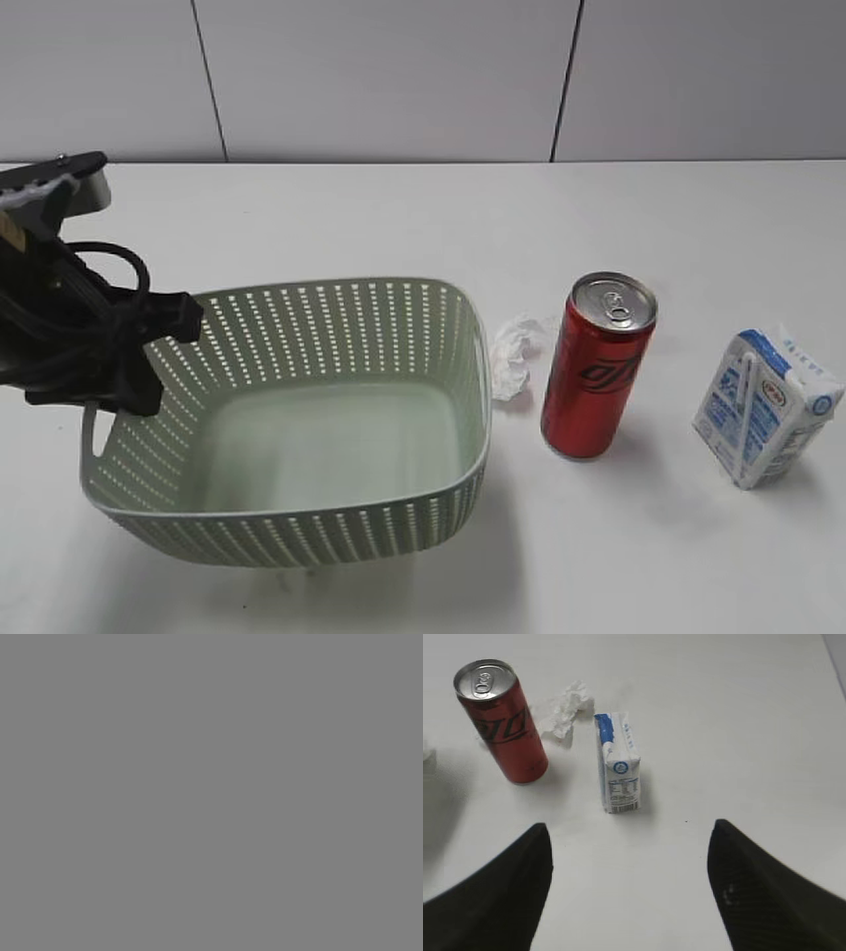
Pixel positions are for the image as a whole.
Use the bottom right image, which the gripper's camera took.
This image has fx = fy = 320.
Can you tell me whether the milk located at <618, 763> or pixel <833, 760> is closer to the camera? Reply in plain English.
Looking at the milk located at <618, 763> and pixel <833, 760>, the camera sits closer to the milk located at <618, 763>.

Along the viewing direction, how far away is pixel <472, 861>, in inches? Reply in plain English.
The estimated depth of pixel <472, 861> from the camera is 14in.

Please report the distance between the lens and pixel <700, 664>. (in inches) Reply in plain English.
The camera is separated from pixel <700, 664> by 21in.

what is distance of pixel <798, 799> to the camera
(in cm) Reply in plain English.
Measured from the camera, pixel <798, 799> is 39cm away.

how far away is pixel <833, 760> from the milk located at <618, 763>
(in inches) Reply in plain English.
The distance separating the milk located at <618, 763> and pixel <833, 760> is roughly 12in.

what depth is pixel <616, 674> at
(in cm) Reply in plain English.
The camera sees pixel <616, 674> at a depth of 51cm.

